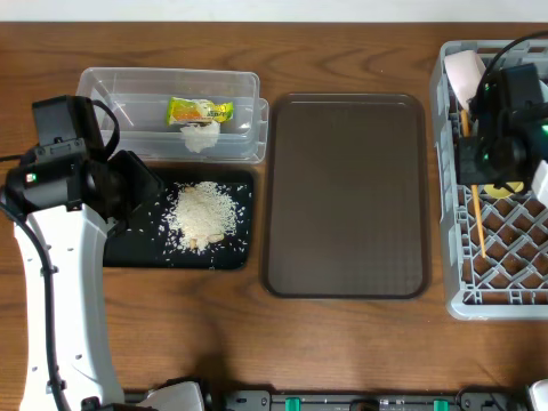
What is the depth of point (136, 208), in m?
0.664
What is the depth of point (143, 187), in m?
0.658
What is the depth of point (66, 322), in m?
0.420
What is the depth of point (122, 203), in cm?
62.2
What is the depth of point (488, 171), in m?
0.689
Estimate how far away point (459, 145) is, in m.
0.716
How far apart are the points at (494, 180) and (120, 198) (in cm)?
48.5
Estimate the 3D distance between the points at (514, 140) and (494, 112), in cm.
8.8
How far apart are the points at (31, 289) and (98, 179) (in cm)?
11.9
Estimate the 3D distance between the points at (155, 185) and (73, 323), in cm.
26.9
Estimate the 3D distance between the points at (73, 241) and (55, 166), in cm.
8.0
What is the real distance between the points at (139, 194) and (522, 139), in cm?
45.9
